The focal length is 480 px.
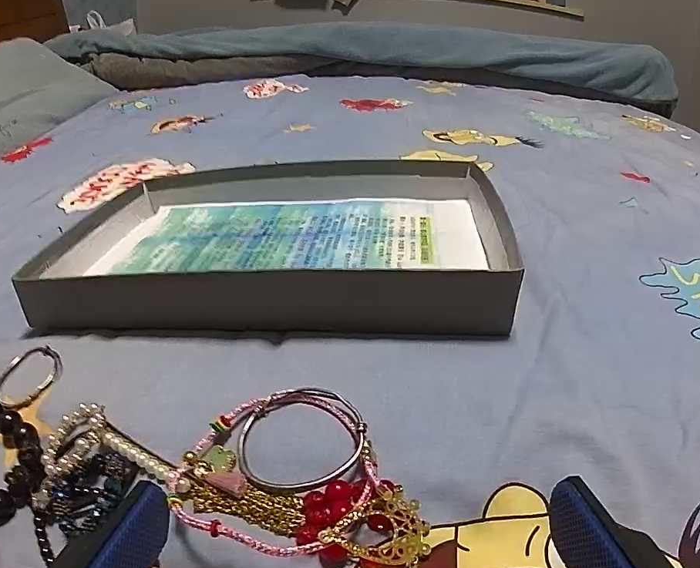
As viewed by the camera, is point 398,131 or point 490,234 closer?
point 490,234

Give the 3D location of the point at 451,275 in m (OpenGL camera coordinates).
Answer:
(0.046, 0.004, -0.216)

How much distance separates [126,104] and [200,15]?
1579 millimetres

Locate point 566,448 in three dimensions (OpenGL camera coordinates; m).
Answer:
(0.083, -0.060, -0.159)

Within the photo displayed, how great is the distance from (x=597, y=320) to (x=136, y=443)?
239 millimetres

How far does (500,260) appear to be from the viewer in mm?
261

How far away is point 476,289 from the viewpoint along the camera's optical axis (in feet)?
0.716

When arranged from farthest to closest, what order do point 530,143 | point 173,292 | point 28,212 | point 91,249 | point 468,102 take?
1. point 468,102
2. point 530,143
3. point 28,212
4. point 91,249
5. point 173,292

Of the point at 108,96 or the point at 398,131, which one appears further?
the point at 108,96

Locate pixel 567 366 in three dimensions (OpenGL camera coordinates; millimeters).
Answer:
(101, -36, -202)

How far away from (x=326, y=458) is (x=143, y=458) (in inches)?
2.91

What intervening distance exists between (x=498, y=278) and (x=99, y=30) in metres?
1.584

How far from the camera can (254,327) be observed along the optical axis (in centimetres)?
23.9

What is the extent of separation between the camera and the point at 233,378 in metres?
0.210

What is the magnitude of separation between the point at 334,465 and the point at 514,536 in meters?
0.070

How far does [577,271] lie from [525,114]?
59.8 centimetres

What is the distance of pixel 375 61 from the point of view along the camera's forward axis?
3.761 feet

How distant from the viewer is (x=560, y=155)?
543 mm

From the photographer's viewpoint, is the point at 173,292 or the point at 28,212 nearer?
the point at 173,292

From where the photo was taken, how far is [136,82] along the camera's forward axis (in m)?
1.182

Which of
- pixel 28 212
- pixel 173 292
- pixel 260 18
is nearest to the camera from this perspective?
pixel 173 292

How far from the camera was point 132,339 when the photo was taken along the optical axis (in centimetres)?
24.1

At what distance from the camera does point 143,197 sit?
1.330 feet
